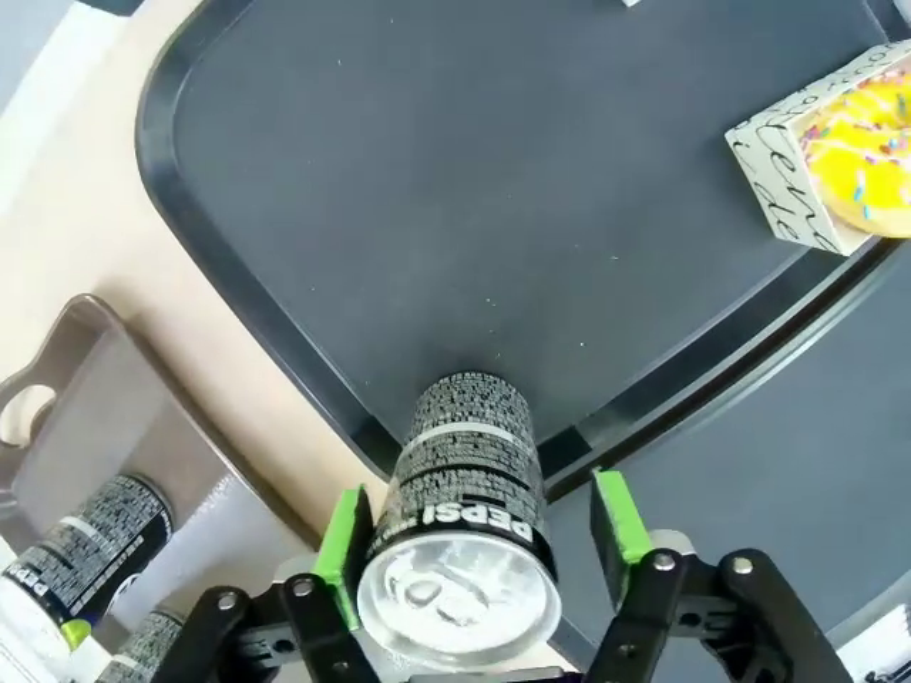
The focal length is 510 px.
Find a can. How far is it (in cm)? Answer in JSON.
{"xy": [457, 591], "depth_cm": 10.6}
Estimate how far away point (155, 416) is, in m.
0.24
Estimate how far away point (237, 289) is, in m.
0.21
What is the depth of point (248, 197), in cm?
20.1
